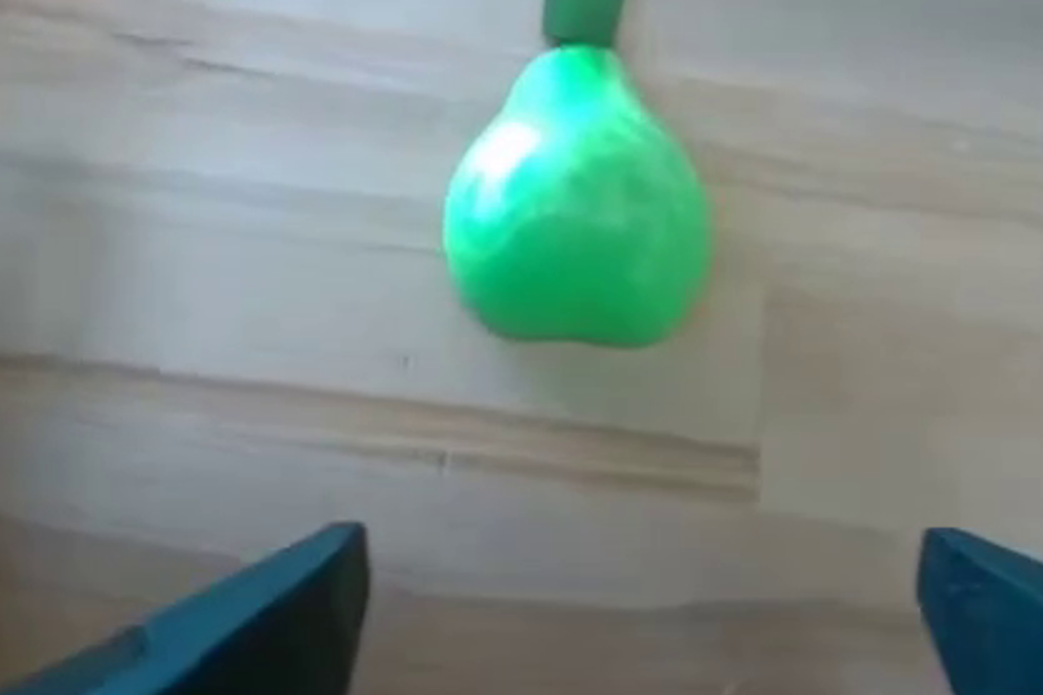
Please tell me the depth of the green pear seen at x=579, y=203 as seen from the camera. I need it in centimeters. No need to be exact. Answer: Approx. 13cm
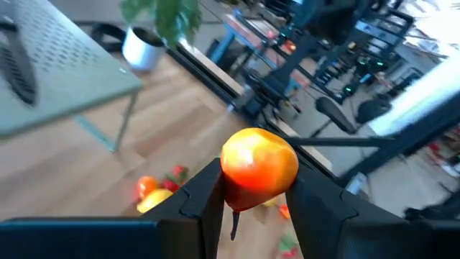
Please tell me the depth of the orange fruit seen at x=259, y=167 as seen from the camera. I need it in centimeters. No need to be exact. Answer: Approx. 8cm
